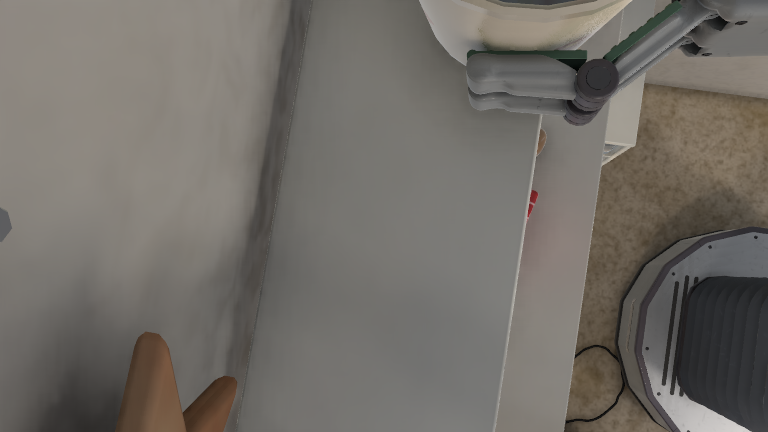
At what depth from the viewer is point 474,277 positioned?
0.338m

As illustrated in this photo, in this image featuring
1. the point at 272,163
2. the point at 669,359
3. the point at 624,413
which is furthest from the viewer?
the point at 624,413

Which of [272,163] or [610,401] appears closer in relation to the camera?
[272,163]

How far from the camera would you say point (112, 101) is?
0.200 m

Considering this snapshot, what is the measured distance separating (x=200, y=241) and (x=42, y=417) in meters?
0.112

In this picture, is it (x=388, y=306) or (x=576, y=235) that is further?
(x=576, y=235)

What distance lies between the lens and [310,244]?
0.348 m

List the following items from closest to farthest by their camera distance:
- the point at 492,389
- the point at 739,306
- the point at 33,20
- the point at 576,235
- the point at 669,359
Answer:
the point at 33,20
the point at 492,389
the point at 576,235
the point at 739,306
the point at 669,359

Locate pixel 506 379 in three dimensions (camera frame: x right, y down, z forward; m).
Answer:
(0.121, 0.161, 0.626)

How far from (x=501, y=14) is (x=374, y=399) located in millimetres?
215

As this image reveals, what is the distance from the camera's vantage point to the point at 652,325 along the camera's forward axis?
156.6 centimetres

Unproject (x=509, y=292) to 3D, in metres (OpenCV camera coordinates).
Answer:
(0.066, 0.040, 0.336)

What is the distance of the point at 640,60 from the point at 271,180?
0.221 m

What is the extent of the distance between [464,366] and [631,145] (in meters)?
0.909

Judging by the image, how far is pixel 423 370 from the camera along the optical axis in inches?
13.24

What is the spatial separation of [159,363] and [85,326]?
0.036 m

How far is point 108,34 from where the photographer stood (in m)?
0.192

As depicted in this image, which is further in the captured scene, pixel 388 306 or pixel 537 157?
pixel 537 157

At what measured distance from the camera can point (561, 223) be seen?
633 millimetres

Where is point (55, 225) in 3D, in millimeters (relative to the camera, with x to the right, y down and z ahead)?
(-93, 3, 181)

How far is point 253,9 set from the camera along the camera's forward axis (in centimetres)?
30.9

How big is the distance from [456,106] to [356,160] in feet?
0.203

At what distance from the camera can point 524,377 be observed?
2.049 feet
